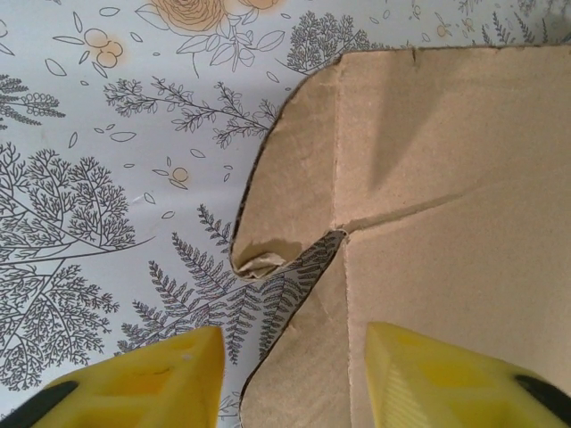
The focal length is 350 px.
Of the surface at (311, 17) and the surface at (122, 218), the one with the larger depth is the surface at (311, 17).
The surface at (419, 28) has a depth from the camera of 9.8 in.
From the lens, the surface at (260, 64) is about 7.7 in away.
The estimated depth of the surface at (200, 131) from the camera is 7.2 in.
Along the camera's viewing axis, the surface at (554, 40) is 12.8 in out.
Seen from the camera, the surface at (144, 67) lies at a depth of 6.7 in.
